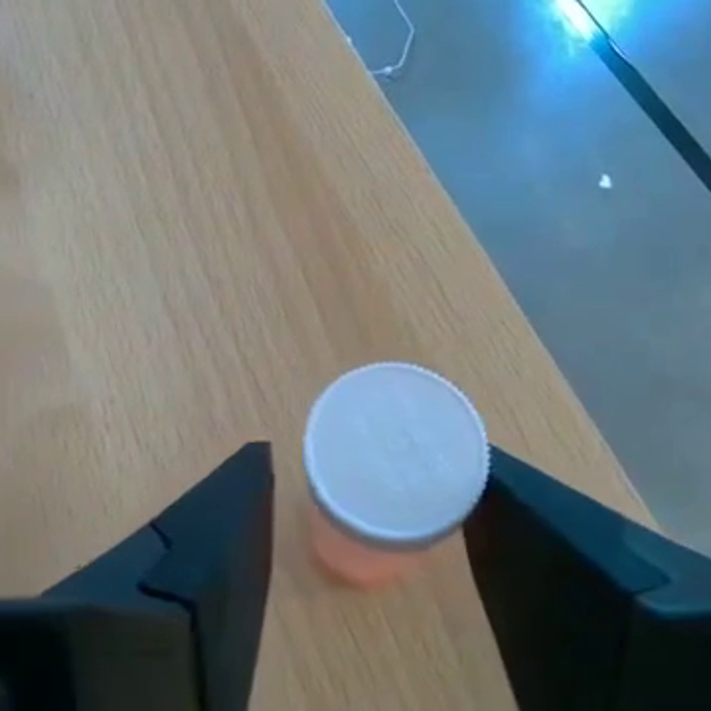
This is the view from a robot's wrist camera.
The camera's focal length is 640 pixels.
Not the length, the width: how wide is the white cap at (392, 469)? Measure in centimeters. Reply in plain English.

The real width of the white cap at (392, 469) is roughly 2.6 centimeters.

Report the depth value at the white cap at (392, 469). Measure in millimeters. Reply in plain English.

In this image, the depth of the white cap at (392, 469) is roughly 89 millimeters.

